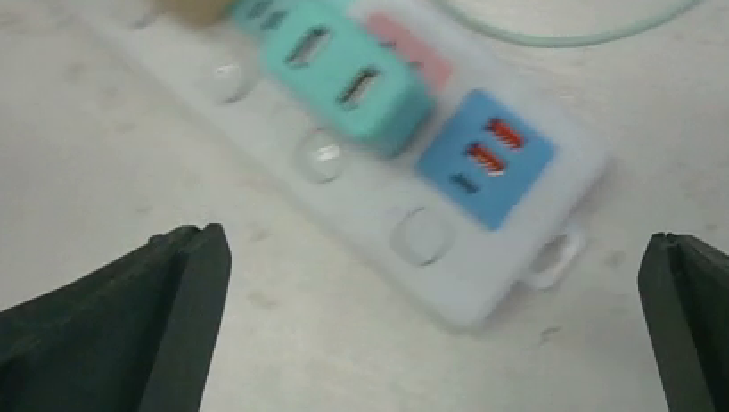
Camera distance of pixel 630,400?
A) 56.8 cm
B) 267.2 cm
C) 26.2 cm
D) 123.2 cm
C
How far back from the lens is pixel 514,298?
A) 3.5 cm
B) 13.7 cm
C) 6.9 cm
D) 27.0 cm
D
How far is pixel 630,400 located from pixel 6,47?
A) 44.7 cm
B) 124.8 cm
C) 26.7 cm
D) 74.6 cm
C
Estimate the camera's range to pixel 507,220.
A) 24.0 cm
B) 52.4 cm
A
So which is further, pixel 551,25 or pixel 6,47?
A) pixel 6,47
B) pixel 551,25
A
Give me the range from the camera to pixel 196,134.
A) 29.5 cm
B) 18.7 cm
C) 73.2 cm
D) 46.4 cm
A
